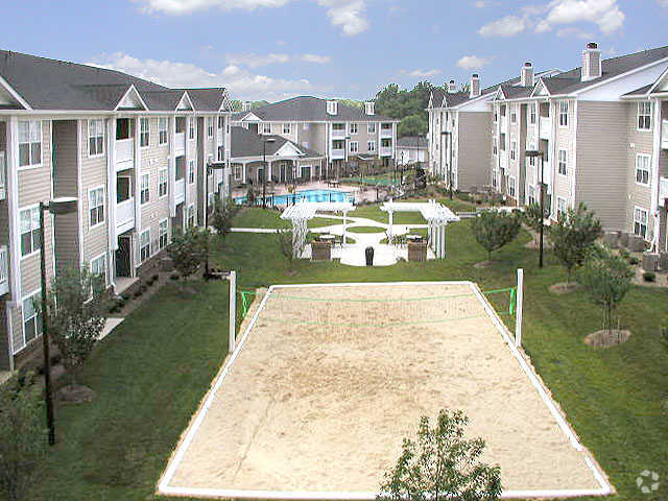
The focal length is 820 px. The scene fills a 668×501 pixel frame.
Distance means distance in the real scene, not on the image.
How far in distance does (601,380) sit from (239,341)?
480 inches

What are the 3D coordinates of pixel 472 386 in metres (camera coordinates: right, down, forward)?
(4.09, 4.03, 24.17)

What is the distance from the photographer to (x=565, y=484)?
58.1 feet

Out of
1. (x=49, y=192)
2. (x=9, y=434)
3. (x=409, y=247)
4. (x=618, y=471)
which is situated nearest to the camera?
(x=9, y=434)

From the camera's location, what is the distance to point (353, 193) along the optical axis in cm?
7706

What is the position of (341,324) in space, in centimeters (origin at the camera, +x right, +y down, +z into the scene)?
(30, 284, 3150)

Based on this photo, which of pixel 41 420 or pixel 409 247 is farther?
pixel 409 247

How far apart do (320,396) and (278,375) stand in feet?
7.66

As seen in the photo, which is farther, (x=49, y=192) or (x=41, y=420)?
(x=49, y=192)

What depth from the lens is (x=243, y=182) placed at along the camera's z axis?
261ft

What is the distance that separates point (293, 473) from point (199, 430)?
139 inches

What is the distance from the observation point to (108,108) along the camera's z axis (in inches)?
1310

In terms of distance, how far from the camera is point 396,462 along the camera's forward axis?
1884cm

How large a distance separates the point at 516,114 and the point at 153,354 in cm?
4379

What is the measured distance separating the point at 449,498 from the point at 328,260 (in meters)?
29.1

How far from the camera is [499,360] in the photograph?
26625mm

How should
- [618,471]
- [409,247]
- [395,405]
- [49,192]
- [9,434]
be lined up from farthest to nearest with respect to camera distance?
1. [409,247]
2. [49,192]
3. [395,405]
4. [618,471]
5. [9,434]

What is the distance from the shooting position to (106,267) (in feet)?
113

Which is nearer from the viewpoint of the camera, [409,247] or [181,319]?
[181,319]

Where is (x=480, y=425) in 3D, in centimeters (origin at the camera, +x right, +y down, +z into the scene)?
(381, 454, 2120)

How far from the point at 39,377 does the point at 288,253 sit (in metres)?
18.8

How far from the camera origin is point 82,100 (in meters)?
31.7

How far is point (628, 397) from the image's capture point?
23219 mm
